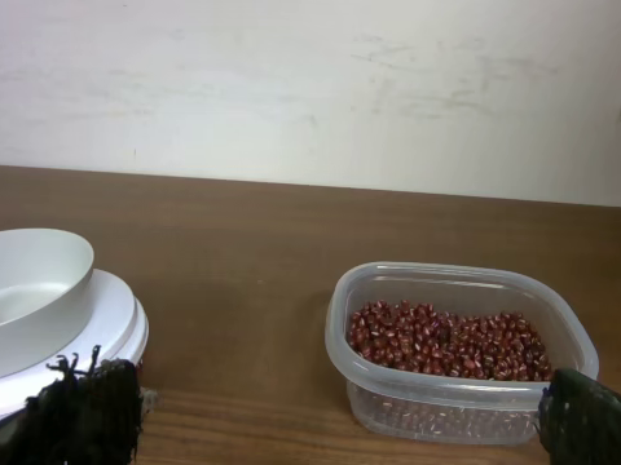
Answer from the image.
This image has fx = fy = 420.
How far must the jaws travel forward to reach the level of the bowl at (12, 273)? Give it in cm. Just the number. 19.7
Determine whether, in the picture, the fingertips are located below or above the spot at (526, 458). above
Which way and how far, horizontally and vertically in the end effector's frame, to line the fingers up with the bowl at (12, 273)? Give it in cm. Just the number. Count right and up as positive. -25.3, -8.7
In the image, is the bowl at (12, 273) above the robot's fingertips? yes
